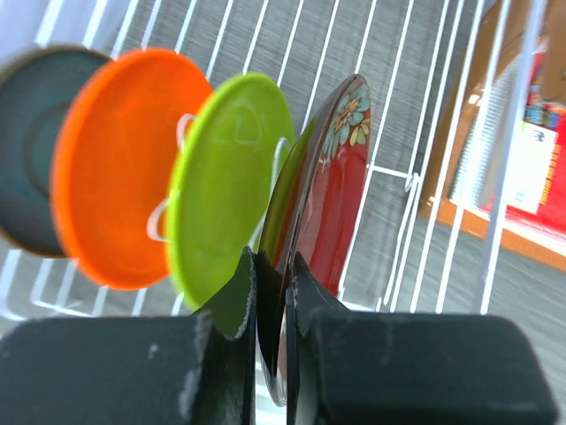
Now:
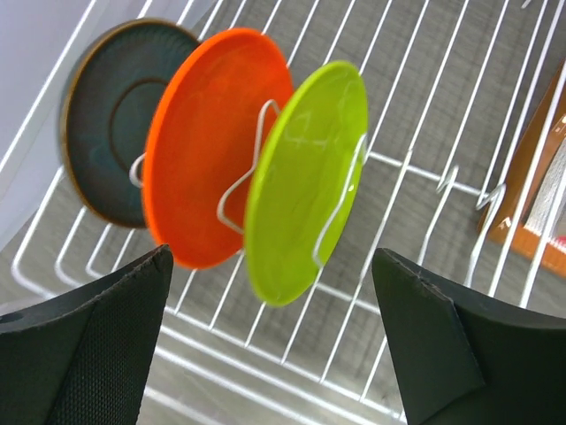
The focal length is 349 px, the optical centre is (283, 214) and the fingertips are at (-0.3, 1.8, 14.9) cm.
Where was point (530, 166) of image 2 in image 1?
[446, 144]
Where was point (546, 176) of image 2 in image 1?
[464, 151]
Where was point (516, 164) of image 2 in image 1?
[438, 141]
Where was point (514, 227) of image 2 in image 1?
[437, 202]
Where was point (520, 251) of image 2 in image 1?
[444, 222]
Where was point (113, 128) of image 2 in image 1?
[32, 161]
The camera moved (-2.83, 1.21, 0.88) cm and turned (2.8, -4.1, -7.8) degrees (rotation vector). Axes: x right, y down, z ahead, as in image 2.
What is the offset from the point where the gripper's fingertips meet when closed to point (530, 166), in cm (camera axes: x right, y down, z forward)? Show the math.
In image 1: (446, 144)
Lens distortion: small
Corrected for the turn = (446, 144) rotated by (-2.8, 4.1, 7.8) degrees = (483, 184)
Parallax in x = 483 - 530 = -47 px
Pixels from centre = 483 - 283 = 200 px
Depth = (focal length * move right - pixels from centre * move ahead) / parallax = (349 * (-2.83) - 200 * 0.88) / (-47) = (-987.67 - 176) / (-47) = -1163.67 / (-47) = 24.8 cm
Right of the camera ≈ 17.8 cm
Down from the camera ≈ -3.5 cm
Offset = (right, down, depth) - fingertips = (17.8, -3.5, 24.8) - (-0.3, 1.8, 14.9) = (18.1, -5.3, 9.9) cm
Is that point where the fingertips would close? no
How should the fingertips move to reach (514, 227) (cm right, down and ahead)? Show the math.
In image 1: (437, 202)
Lens distortion: small
Corrected for the turn = (437, 202) rotated by (-2.8, 4.1, 7.8) degrees = (467, 242)
Parallax in x = 467 - 514 = -47 px
Pixels from centre = 467 - 283 = 184 px
Depth = (focal length * move right - pixels from centre * move ahead) / parallax = (349 * (-2.83) - 184 * 0.88) / (-47) = (-987.67 - 161.92) / (-47) = -1149.59 / (-47) = 24.5 cm
Right of the camera ≈ 16.4 cm
Down from the camera ≈ 1.0 cm
Offset = (right, down, depth) - fingertips = (16.4, 1.0, 24.5) - (-0.3, 1.8, 14.9) = (16.7, -0.8, 9.6) cm
Is that point where the fingertips would close? no
